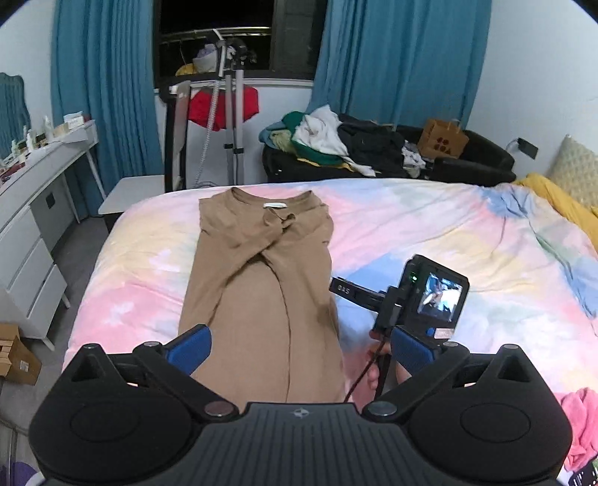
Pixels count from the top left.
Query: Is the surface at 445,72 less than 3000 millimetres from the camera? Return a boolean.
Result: True
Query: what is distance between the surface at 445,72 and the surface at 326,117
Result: Roughly 1151 millimetres
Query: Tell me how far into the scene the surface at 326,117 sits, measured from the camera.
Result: Roughly 1472 millimetres
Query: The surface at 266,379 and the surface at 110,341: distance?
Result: Roughly 281 millimetres
